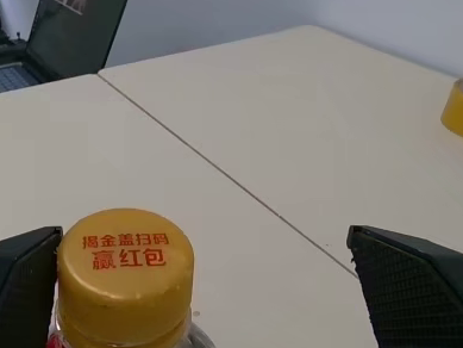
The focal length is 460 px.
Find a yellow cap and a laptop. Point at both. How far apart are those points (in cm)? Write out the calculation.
Yellow cap: at (125, 261), depth ≈ 9.1 cm
Laptop: at (81, 8), depth ≈ 85.7 cm
Gap across the image ≈ 40.2 cm
Depth gap = 85.7 - 9.1 = 76.6 cm
Total distance = √(gap across the image² + depth gap²) = √(40.2² + 76.6²) = 86.5 cm
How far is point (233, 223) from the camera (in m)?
0.356
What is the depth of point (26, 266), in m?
0.078
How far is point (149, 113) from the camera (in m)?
0.511
